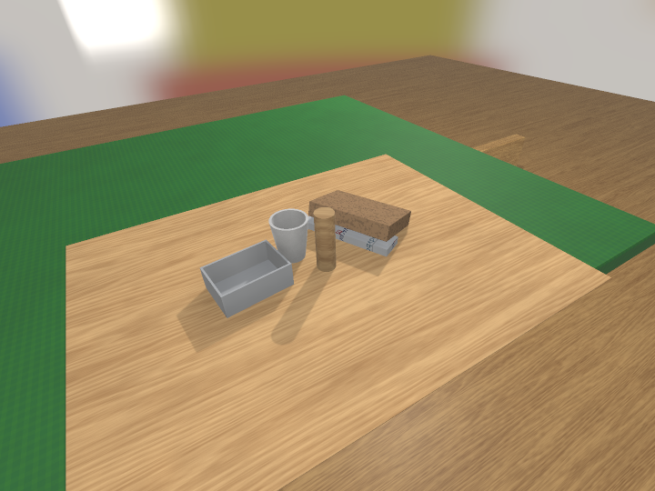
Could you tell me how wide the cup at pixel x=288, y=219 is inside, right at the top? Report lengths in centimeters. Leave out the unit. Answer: 4
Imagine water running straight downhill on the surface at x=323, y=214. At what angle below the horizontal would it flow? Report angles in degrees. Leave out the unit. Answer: 2
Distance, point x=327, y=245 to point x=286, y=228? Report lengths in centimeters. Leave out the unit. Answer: 7
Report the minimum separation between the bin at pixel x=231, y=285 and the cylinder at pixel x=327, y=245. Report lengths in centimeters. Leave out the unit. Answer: 4
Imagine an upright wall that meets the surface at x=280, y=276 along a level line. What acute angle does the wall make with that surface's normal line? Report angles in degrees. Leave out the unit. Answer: 90
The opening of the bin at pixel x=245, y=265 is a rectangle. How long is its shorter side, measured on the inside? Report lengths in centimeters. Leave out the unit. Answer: 5
